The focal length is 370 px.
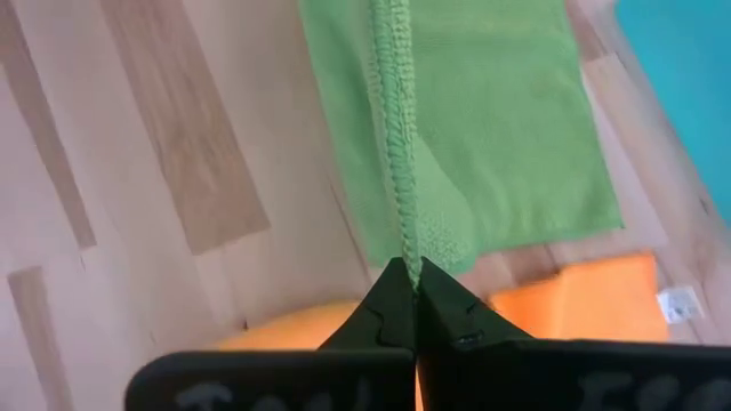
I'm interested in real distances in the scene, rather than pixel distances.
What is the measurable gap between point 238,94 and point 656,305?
0.32 meters

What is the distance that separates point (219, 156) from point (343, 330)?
18.9 cm

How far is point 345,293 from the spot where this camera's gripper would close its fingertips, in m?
0.12

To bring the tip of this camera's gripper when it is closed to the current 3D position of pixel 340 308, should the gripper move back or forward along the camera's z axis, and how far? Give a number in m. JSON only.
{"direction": "forward", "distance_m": 0.103}

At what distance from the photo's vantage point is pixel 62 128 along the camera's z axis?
0.21m

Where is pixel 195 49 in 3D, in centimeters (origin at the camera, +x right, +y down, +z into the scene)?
(-10.9, -10.0, 23.4)

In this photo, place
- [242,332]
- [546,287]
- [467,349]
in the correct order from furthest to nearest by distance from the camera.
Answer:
[546,287], [242,332], [467,349]

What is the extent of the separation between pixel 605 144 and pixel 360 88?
19.1 cm

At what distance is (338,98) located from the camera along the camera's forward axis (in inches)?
9.55

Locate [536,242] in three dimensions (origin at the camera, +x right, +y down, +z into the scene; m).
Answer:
(0.116, 0.024, 0.254)

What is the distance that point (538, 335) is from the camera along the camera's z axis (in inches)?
9.25

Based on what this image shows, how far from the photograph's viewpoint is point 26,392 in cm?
18.6

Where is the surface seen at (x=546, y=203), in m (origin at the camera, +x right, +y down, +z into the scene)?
(0.126, -0.002, 0.261)

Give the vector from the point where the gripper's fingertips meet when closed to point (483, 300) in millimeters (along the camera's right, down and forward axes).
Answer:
(65, 42, 130)

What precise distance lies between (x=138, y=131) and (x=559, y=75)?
0.29m

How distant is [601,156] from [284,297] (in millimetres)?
248

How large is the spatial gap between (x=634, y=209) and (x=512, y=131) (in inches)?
4.32

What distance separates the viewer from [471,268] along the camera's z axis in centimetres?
24.2

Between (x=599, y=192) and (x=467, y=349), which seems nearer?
(x=467, y=349)

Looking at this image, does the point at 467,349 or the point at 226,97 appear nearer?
the point at 467,349

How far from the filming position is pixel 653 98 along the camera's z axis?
29.6 cm

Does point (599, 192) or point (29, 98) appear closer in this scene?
point (29, 98)

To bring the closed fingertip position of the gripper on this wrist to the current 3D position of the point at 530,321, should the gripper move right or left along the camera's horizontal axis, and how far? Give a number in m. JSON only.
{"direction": "right", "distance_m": 0.094}

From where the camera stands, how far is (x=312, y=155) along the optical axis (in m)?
0.23

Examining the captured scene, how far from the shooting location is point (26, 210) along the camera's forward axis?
0.20 m

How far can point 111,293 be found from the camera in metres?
0.20

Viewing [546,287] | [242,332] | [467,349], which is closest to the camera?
[467,349]
